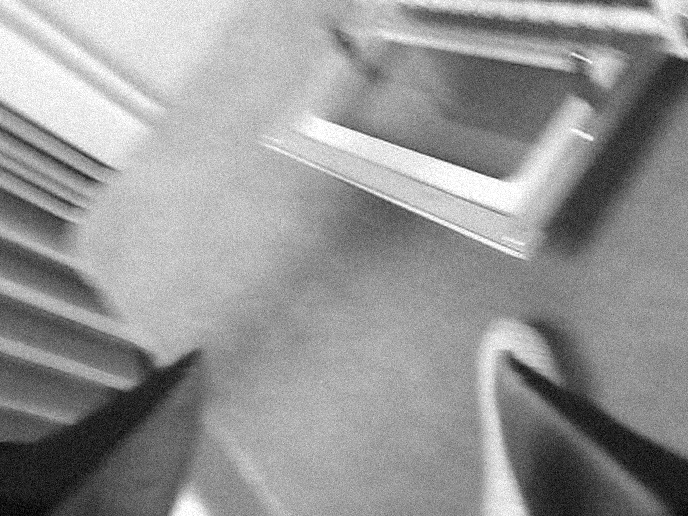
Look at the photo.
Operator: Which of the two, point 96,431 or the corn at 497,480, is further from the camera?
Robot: The corn at 497,480.
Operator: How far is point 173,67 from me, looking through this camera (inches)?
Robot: About 56.7 inches.
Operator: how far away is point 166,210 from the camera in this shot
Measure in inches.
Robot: About 28.2 inches.
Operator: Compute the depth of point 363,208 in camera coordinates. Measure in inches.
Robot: About 21.3 inches.
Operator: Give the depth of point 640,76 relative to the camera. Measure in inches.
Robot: About 15.4 inches.
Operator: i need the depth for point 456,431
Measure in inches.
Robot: About 16.2 inches.
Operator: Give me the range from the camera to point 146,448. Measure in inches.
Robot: About 3.9 inches.
